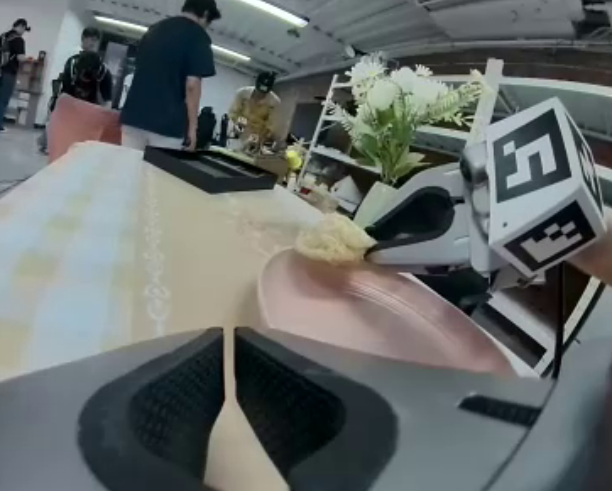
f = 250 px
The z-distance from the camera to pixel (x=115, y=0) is 244.0 cm.
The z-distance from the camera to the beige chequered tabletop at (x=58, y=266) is 13.1 cm.
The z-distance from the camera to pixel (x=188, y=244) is 25.1 cm.
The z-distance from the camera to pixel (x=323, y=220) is 26.7 cm.
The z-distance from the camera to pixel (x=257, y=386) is 9.3 cm.
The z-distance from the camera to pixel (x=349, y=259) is 25.8 cm.
